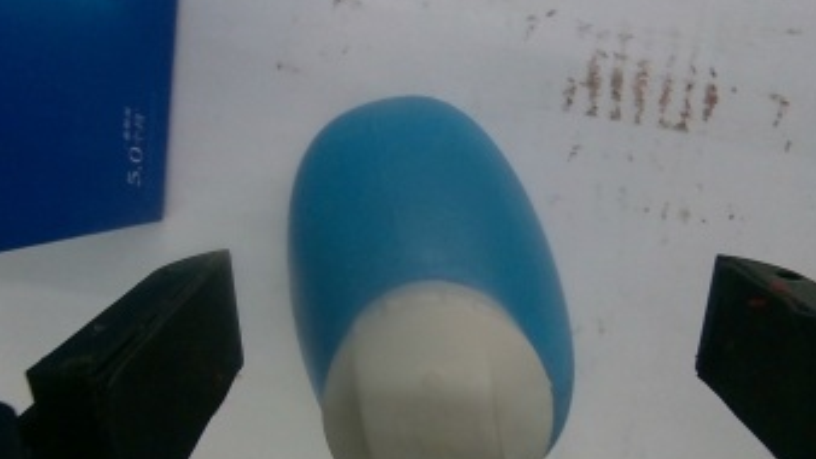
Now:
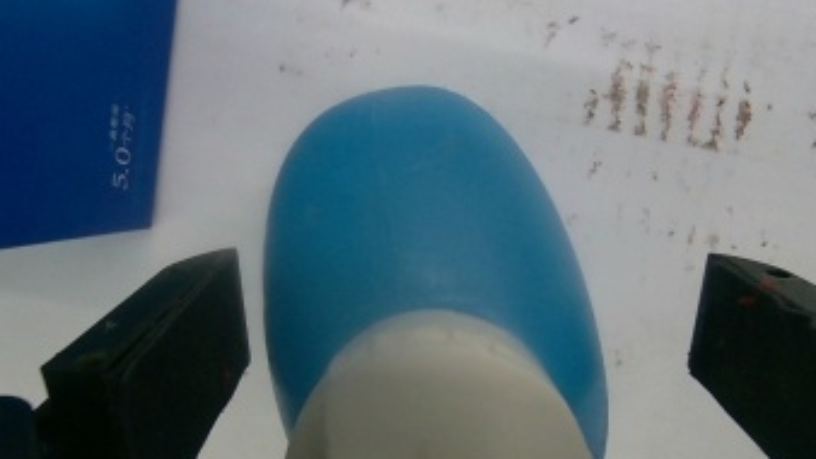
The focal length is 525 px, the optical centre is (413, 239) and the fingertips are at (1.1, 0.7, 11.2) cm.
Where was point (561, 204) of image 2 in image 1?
[544, 185]
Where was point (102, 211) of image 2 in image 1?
[117, 207]
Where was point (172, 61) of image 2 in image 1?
[174, 62]
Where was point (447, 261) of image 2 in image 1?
[440, 242]
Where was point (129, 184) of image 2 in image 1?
[142, 181]
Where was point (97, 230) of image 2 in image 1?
[115, 225]
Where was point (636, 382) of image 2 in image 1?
[616, 347]
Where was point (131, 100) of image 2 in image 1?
[141, 102]
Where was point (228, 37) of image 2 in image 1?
[227, 38]
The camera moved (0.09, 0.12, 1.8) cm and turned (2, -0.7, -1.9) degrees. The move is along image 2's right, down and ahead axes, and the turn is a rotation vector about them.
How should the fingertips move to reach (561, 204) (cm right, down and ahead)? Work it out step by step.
In image 1: (544, 185)
Lens distortion: small
Corrected for the turn = (544, 185) rotated by (-2, 0.7, 1.9) degrees = (552, 208)
Shift in x = 552 - 561 = -9 px, too small to triangulate
Depth ≈ 23.4 cm
Right of the camera = (x - centre x) * depth / focal length = (561 - 413) * 23.4 / 525 = 6.6 cm
Down from the camera = (y - centre y) * depth / focal length = (204 - 239) * 23.4 / 525 = -1.6 cm
From the fingertips = (right, down, depth) - fingertips = (6.6, -1.6, 23.4) - (1.1, 0.7, 11.2) = (5.5, -2.3, 12.2) cm
Between the fingers? no
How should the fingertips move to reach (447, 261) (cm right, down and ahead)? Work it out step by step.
In image 1: (440, 242)
Lens distortion: small
Corrected for the turn = (440, 242) rotated by (-2, 0.7, 1.9) degrees = (446, 261)
Shift in x = 446 - 447 = -1 px, too small to triangulate
Depth ≈ 8.4 cm
Right of the camera = (x - centre x) * depth / focal length = (447 - 413) * 8.4 / 525 = 0.5 cm
Down from the camera = (y - centre y) * depth / focal length = (261 - 239) * 8.4 / 525 = 0.4 cm
From the fingertips = (right, down, depth) - fingertips = (0.5, 0.4, 8.4) - (1.1, 0.7, 11.2) = (-0.6, -0.3, -2.8) cm
Between the fingers? maybe
